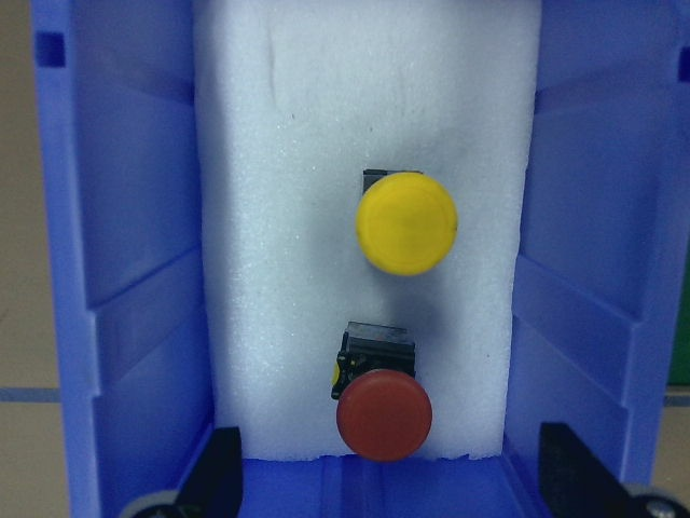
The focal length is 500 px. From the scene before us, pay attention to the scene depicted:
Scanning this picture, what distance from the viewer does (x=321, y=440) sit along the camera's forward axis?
26.9 cm

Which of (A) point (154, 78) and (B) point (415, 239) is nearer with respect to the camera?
(B) point (415, 239)

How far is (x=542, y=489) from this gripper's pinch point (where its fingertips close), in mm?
48

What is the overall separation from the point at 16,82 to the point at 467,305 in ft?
0.831

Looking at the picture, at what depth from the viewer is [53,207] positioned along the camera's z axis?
149 mm

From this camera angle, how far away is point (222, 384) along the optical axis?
0.839ft

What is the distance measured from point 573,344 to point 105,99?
19.7cm

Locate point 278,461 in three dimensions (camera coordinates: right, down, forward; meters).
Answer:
(-0.039, 0.111, 0.272)

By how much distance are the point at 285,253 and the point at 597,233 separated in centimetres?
13.7

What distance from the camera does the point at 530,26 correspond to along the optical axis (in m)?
0.229

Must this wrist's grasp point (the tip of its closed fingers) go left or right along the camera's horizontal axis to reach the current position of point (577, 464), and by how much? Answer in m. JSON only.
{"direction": "right", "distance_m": 0.044}

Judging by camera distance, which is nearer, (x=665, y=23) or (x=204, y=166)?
(x=665, y=23)

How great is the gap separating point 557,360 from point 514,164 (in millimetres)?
92

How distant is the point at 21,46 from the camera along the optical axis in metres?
0.247

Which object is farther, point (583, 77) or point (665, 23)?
point (583, 77)

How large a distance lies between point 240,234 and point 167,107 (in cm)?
6.5

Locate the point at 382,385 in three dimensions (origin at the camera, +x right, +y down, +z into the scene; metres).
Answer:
(0.012, 0.048, 0.186)

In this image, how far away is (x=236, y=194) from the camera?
23.7 cm

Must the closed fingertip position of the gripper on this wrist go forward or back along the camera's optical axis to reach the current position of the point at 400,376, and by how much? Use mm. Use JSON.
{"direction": "forward", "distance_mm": 27}

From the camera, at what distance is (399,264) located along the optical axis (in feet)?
0.570

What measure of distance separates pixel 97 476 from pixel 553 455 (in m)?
0.143

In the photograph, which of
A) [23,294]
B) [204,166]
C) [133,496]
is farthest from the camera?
[23,294]

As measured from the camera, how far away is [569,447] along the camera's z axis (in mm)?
129

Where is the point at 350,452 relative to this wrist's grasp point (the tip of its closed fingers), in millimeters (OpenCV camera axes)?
(-11, 48, 113)

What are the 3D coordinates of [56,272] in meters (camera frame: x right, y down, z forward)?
(-0.089, 0.004, 0.151)

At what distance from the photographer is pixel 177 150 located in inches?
8.65

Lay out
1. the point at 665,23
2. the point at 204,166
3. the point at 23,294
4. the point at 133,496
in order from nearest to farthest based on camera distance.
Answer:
1. the point at 665,23
2. the point at 133,496
3. the point at 204,166
4. the point at 23,294
